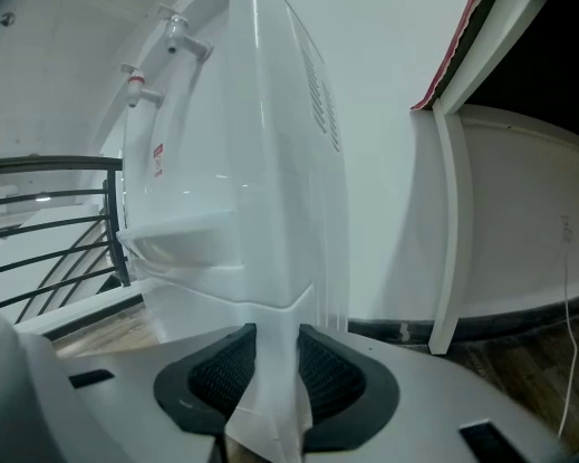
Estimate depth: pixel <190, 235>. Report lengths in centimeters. 10.7 centimeters
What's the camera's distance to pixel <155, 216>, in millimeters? 168 millimeters
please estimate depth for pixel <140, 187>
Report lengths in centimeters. 18.9 centimeters
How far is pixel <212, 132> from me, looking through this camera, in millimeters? 124 millimeters
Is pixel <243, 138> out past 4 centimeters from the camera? yes
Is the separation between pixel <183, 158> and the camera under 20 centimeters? yes
